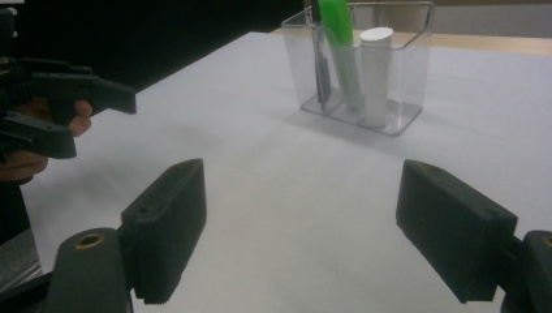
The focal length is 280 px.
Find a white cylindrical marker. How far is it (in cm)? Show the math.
Position in the image: (376, 35)
Opposite edges: (376, 28), (376, 127)
Span in pixels = 127 - 28 = 99 px
Actual span ≈ 9.0 cm
Depth = focal length × actual span / span in pixels = 280 × 9.0 / 99 = 25.5 cm
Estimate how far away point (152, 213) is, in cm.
6.4
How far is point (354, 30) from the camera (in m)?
0.291
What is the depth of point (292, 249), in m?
0.204
